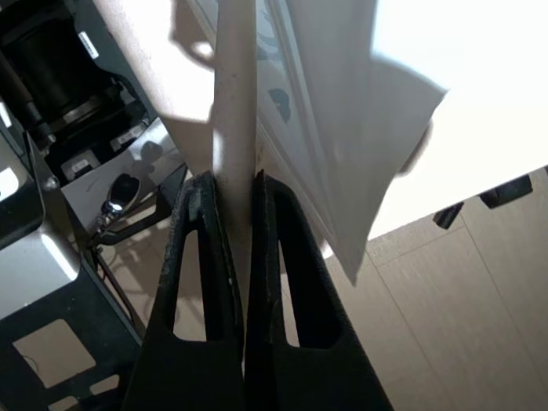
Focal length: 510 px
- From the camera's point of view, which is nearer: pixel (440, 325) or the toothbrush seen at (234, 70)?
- That would be the toothbrush seen at (234, 70).
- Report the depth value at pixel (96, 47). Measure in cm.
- Roughly 74.4 centimeters.
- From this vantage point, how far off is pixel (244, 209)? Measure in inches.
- It's roughly 5.1 inches from the lens.
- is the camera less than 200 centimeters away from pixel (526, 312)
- Yes
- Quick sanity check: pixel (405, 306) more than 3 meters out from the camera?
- No
